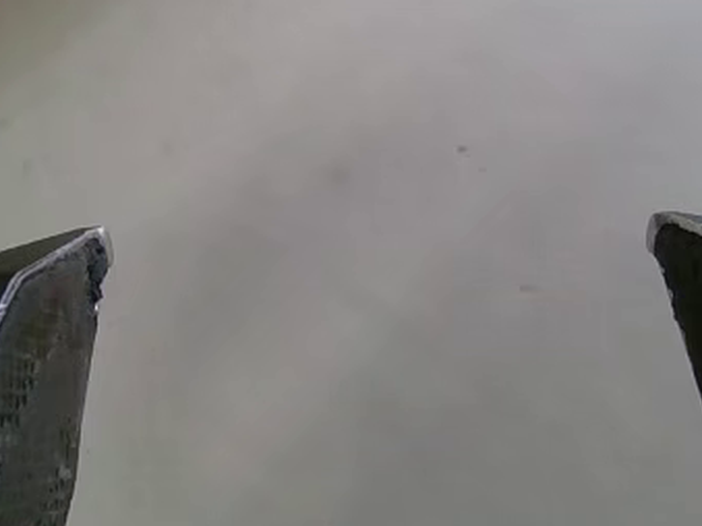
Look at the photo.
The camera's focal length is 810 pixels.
> hey which is further back, pixel 284,498 or pixel 268,170
Pixel 268,170.
> hey which is further back, pixel 516,152 or pixel 218,15
Pixel 218,15.
> hey which is further back, pixel 114,177 or pixel 324,404
Pixel 114,177.
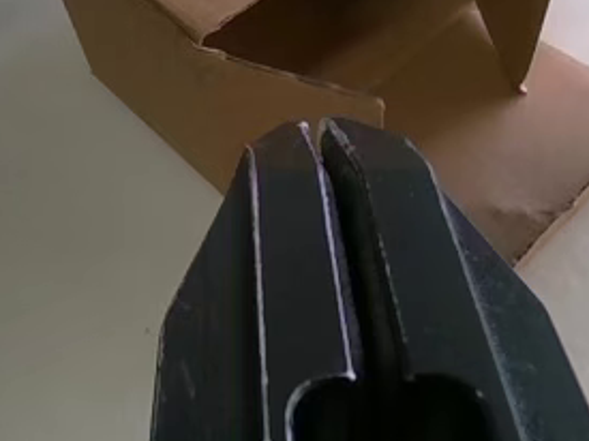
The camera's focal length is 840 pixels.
> hey which is further back, pixel 253,217 or pixel 538,93
Pixel 538,93.
> hey which is further back, pixel 405,238 or pixel 549,123
Pixel 549,123.
> hey which is further back, pixel 333,225 or pixel 423,138
Pixel 423,138.
